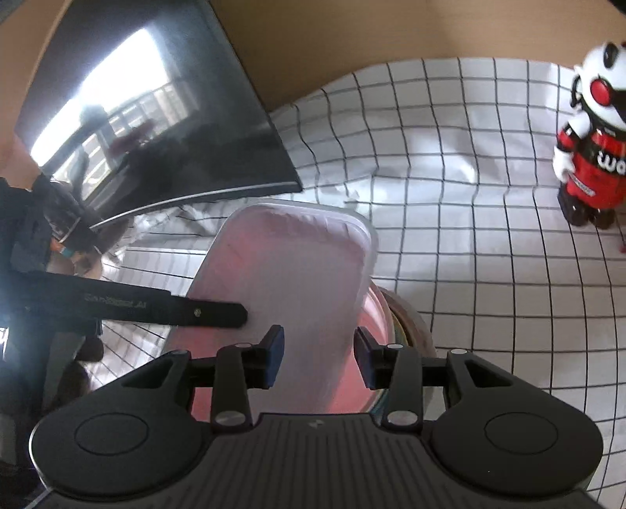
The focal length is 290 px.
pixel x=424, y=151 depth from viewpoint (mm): 341
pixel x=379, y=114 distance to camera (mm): 348
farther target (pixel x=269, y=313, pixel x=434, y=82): pixel x=434, y=82
